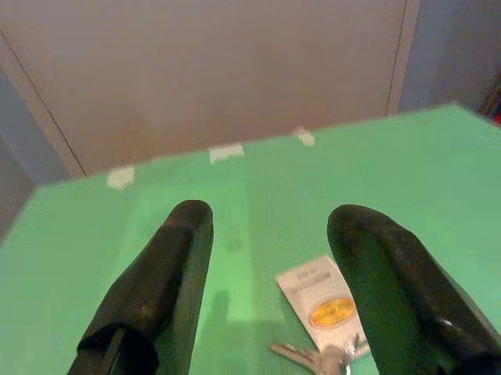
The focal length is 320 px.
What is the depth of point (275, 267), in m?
0.298
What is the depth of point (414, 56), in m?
0.833
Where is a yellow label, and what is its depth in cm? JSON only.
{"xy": [334, 312], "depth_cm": 25.6}
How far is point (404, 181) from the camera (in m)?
0.366
